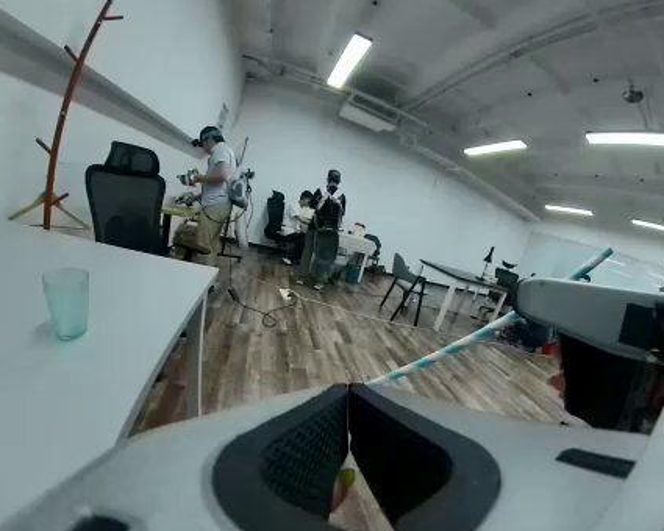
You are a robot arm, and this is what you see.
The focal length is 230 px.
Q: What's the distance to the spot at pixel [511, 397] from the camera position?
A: 62.8 in
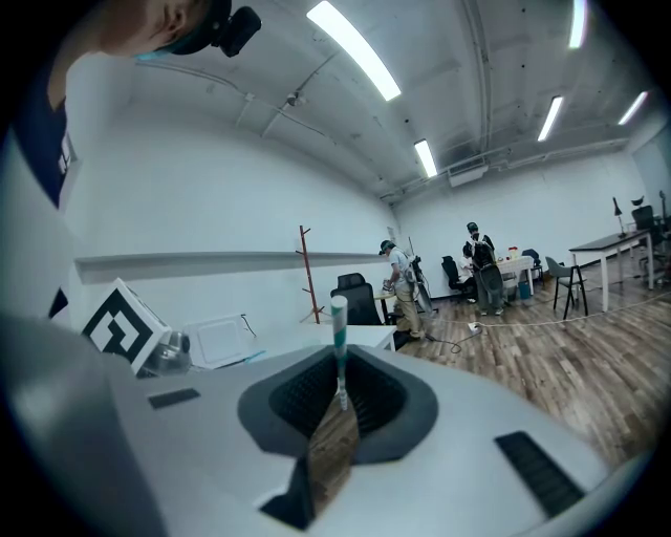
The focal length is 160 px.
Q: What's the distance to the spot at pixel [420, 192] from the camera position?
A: 156.2 in
